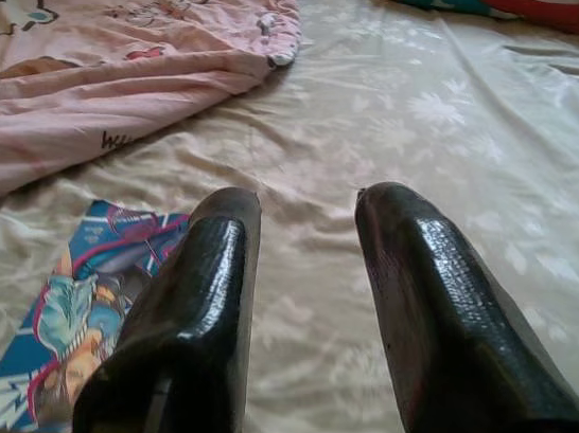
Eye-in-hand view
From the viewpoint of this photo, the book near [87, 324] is 334 mm away.
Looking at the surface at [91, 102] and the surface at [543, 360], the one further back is the surface at [91, 102].
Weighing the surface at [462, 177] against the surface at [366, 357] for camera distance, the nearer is the surface at [366, 357].
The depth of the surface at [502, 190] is 508 mm.
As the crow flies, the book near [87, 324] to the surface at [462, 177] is 440 mm.
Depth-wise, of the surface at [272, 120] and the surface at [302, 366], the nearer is the surface at [302, 366].
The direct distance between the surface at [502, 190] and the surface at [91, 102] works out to 513 mm.
